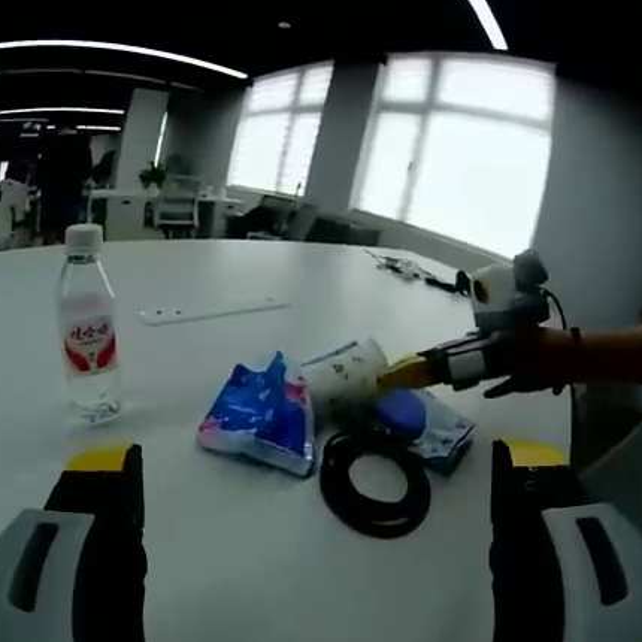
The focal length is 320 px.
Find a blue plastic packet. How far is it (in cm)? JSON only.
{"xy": [257, 418], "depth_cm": 27.5}
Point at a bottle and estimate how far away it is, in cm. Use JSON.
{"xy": [85, 294], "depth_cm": 19.4}
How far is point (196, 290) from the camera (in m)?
0.604
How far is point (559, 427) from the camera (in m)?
0.368
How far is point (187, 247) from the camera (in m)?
0.932
